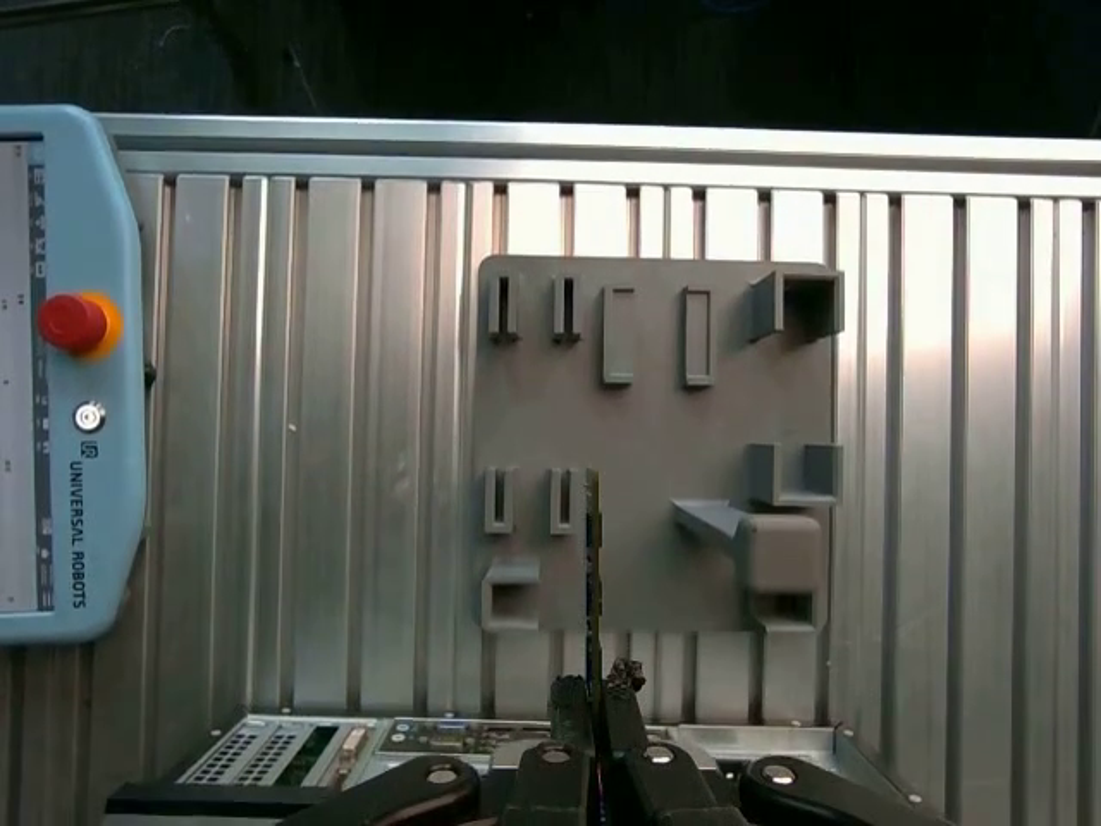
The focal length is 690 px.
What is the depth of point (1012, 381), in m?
0.41
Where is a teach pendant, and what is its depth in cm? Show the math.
Position in the image: (50, 379)
Edges: (73, 107), (73, 641)
Apparent size = 641 - 107 = 534 px
True size ≈ 28.9 cm
Distance = focal length · true size / apparent size = 690 · 28.9 / 534 = 37.3 cm
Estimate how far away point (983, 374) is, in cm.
40.5
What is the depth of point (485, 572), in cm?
39.5
